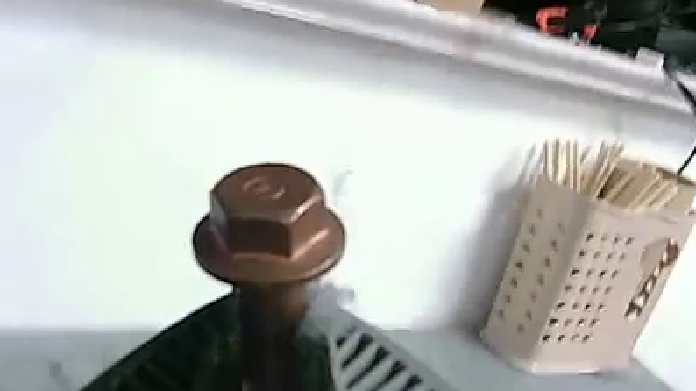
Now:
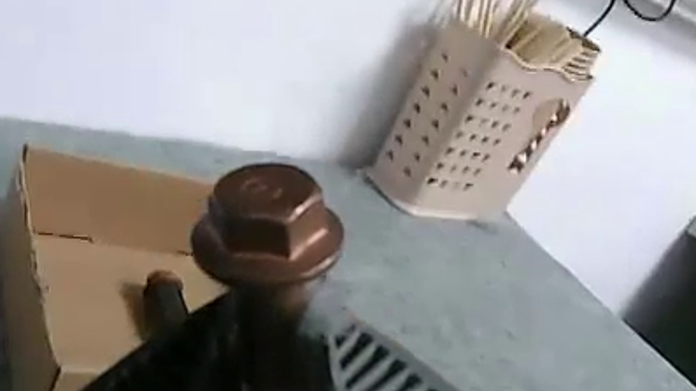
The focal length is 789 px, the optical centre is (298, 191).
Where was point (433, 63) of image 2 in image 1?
[530, 222]
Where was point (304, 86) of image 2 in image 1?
[405, 260]
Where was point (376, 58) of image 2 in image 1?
[471, 224]
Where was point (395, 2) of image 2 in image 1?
[481, 171]
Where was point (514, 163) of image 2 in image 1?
[631, 309]
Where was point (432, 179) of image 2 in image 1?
[547, 336]
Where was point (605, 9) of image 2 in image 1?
[695, 145]
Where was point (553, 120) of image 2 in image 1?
[663, 260]
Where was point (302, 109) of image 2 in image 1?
[406, 282]
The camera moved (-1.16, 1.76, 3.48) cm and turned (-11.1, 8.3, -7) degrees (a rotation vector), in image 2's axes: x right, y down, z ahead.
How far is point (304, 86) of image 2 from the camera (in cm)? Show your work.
Same point in image 1: (405, 260)
Lens distortion: small
With the camera's turn undone = (405, 260) rotated by (11.1, -8.3, 7) degrees = (290, 112)
Shift in y = 112 - 86 = 26 px
Pixels from centre = 112 - 191 = -79 px
Depth = (focal length · move down - pixels from centre · move ahead) / shift = (789 · 1.76 - (-79) · 3.48) / 26 = (1388.64 - (-274.92)) / 26 = 1663.56 / 26 = 64.0 cm
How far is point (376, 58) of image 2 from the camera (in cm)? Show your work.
Same point in image 1: (471, 224)
Lens distortion: small
With the camera's turn undone = (471, 224) rotated by (11.1, -8.3, 7) degrees = (359, 85)
Shift in y = 85 - 58 = 27 px
Pixels from centre = 85 - 191 = -106 px
Depth = (focal length · move down - pixels from centre · move ahead) / shift = (789 · 1.76 - (-106) · 3.48) / 27 = (1388.64 - (-368.88)) / 27 = 1757.52 / 27 = 65.1 cm
